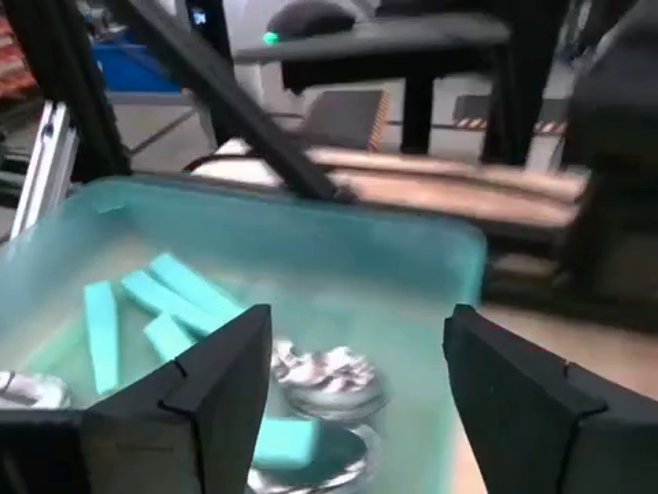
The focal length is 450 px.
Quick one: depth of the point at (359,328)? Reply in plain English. It's 26.6 cm away.
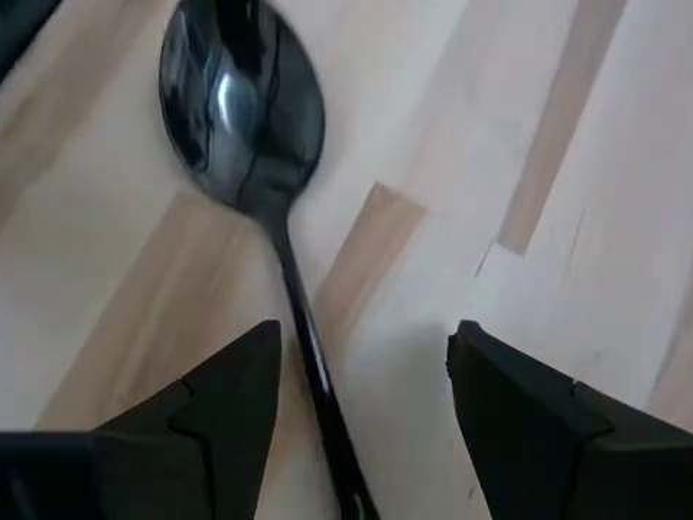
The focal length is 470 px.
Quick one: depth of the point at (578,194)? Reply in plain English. It's 14.4 cm away.
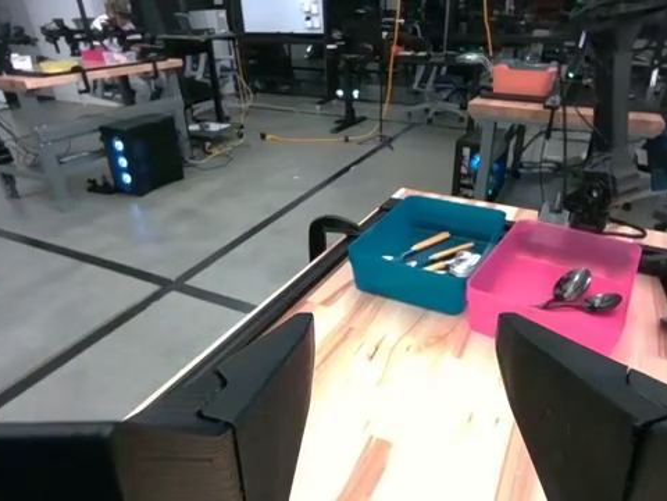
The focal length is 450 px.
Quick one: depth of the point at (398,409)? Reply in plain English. It's 47.0 cm away.
